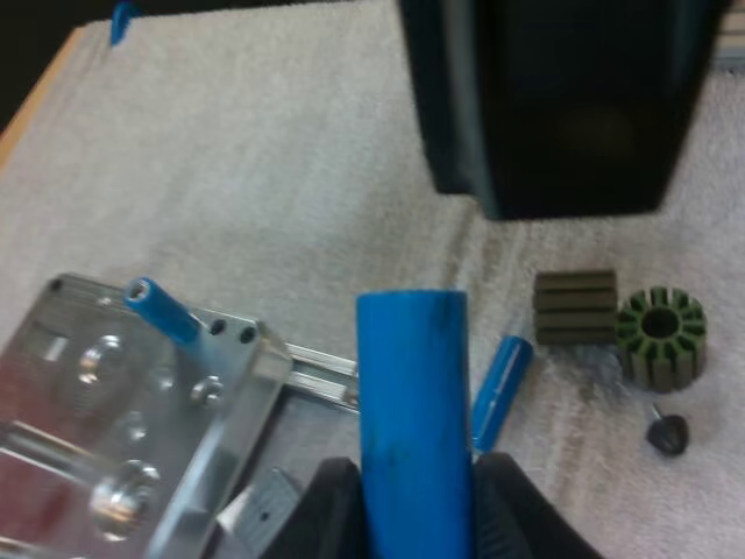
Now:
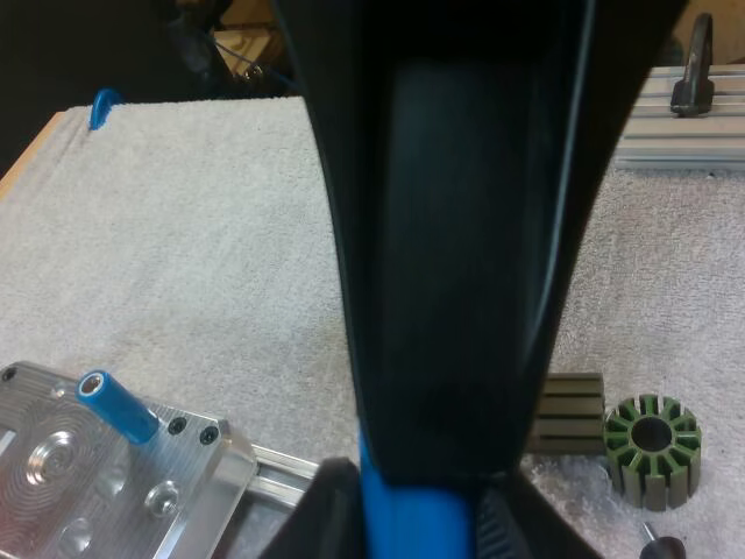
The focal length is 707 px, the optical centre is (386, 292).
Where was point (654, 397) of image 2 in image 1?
[664, 289]
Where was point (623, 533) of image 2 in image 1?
[631, 414]
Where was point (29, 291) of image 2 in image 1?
[66, 208]
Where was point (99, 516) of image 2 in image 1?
[150, 409]
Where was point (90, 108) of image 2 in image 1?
[109, 23]
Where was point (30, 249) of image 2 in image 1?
[63, 167]
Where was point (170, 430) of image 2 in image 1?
[211, 331]
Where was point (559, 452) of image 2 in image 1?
[572, 343]
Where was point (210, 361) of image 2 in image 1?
[242, 269]
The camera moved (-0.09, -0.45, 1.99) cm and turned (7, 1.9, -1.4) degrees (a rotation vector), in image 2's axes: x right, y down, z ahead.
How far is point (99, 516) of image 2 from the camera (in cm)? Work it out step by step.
In image 1: (150, 409)
Lens distortion: small
With the camera's turn undone = (150, 409) rotated by (-7, -1.9, 1.4) degrees = (113, 496)
Shift in y = 496 - 516 = -20 px
Pixels from centre = 496 - 292 = 204 px
Depth = (focal length × move down - pixels from centre × move ahead) / shift = (707 × (-0.45) - 204 × 1.99) / (-20) = (-318.15 - 405.96) / (-20) = -724.11 / (-20) = 36.2 cm
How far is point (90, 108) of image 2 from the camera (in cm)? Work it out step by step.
In image 1: (109, 23)
Lens distortion: small
With the camera's turn undone = (109, 23) rotated by (-7, -1.9, 1.4) degrees = (98, 108)
Shift in x = 98 - 90 = 8 px, too small to triangulate
Depth by eye ≈ 74.0 cm
